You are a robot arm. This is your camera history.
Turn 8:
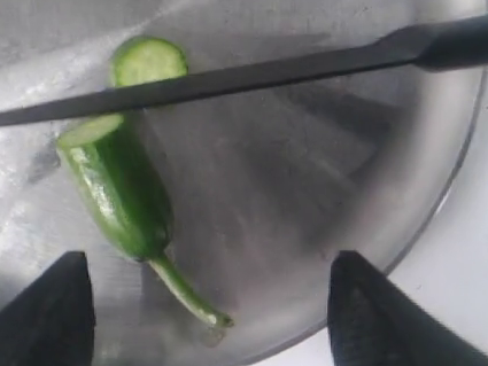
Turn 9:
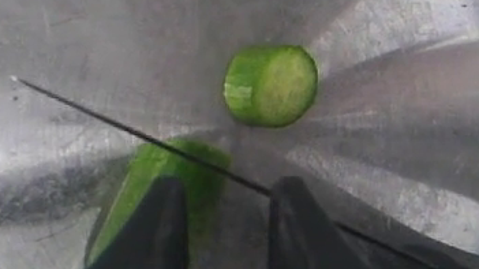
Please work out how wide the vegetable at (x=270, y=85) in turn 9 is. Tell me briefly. Looks like 2.7 centimetres.
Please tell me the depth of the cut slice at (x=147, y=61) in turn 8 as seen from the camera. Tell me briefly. Estimated at 19.8 centimetres.
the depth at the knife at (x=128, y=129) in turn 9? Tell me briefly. Approximately 17.1 centimetres.
